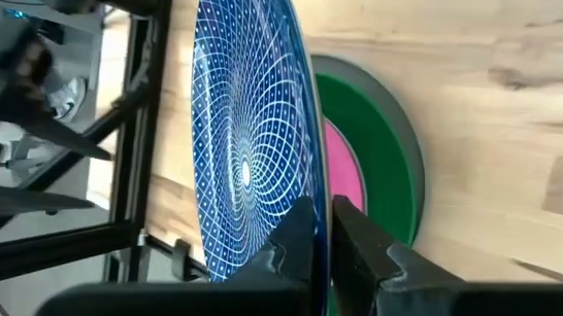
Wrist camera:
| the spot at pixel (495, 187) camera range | 268 millimeters |
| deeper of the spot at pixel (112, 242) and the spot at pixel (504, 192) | The spot at pixel (112, 242) |
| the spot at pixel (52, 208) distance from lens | 242 millimeters |
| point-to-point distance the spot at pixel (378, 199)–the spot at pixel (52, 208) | 250 millimeters |
